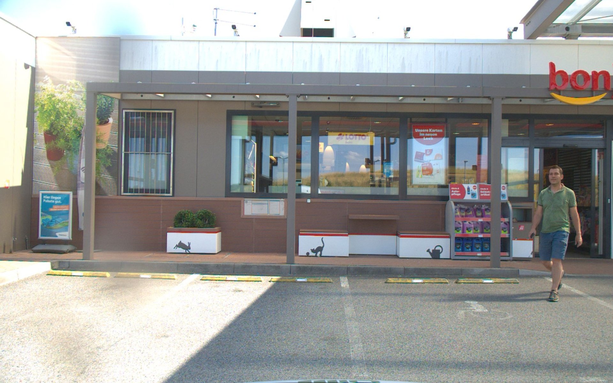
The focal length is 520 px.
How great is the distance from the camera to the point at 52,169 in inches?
432

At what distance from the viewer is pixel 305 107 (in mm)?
10845

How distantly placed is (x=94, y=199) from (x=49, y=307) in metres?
3.23

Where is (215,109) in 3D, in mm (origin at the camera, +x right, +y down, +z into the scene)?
(-2029, -1585, 10881)

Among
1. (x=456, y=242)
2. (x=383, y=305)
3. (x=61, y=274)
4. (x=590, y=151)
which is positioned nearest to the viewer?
(x=383, y=305)

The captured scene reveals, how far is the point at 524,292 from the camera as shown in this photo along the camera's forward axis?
7.54m

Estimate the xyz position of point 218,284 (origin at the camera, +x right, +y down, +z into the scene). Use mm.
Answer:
(-1467, 1443, 8101)

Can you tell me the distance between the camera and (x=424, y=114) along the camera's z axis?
10.8 metres

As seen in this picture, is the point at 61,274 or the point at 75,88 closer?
the point at 61,274

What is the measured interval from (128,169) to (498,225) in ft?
24.4

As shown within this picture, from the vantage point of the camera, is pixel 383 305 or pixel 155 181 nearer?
pixel 383 305

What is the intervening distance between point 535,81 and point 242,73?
617 centimetres

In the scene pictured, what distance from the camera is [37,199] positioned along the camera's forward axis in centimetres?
1085

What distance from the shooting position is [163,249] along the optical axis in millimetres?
10822

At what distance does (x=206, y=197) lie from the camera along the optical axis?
10827 mm

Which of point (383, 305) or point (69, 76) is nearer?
point (383, 305)

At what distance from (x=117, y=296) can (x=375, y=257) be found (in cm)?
491

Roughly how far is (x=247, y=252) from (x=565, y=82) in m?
6.74

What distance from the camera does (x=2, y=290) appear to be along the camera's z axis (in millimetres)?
7211

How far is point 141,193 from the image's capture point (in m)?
10.9

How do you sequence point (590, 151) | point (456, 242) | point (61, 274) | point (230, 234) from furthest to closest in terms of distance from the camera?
point (590, 151) → point (230, 234) → point (456, 242) → point (61, 274)

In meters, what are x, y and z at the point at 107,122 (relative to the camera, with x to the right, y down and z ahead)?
(-4.30, -1.32, 10.89)

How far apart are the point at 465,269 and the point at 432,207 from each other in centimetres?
198
